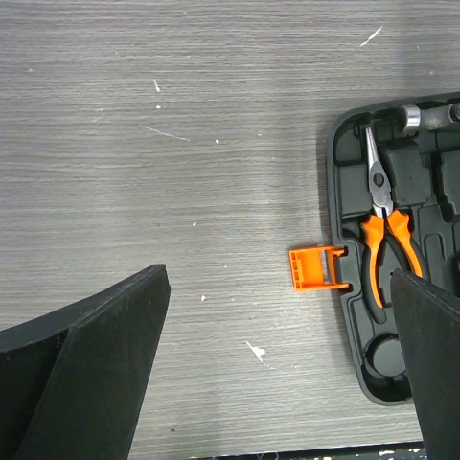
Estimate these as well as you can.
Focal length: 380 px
Which half of the photo, right or left, would you crop off to keep the flipped-out orange latch? Left
Which side of the image is free of the flipped-out orange latch, right or left? Left
